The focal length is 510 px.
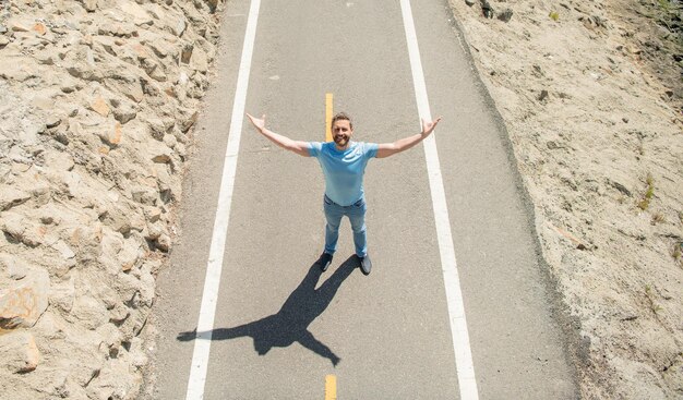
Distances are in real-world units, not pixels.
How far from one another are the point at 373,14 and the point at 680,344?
26.4 feet

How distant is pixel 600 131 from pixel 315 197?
18.0ft

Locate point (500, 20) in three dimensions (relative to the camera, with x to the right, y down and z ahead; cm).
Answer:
(340, -386, 1104)

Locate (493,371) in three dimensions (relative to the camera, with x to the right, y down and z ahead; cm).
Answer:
(173, 194, 584)

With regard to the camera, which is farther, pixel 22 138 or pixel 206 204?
pixel 206 204

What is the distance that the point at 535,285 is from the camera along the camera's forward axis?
6.52 metres

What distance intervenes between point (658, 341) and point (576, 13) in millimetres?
8890

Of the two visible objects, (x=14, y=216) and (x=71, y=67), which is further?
(x=71, y=67)

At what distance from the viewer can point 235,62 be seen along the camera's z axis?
31.7 feet

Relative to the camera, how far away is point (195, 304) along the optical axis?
636 centimetres

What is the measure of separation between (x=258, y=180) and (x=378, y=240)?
2.07 metres

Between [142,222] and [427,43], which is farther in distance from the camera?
[427,43]

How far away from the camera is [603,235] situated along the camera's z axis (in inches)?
293

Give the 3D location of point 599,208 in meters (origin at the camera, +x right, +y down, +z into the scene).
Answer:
(3.94, 0.13, 7.86)

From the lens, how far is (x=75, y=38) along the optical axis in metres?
7.03

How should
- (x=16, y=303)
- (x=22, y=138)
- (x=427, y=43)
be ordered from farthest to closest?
(x=427, y=43) → (x=22, y=138) → (x=16, y=303)

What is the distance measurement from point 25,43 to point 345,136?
14.5 feet

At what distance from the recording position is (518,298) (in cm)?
641

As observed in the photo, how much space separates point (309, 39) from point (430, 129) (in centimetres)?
558

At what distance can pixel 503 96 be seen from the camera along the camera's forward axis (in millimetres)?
9070

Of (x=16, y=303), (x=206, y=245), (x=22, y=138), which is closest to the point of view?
(x=16, y=303)

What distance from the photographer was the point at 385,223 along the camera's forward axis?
721 cm

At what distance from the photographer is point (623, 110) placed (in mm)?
10039
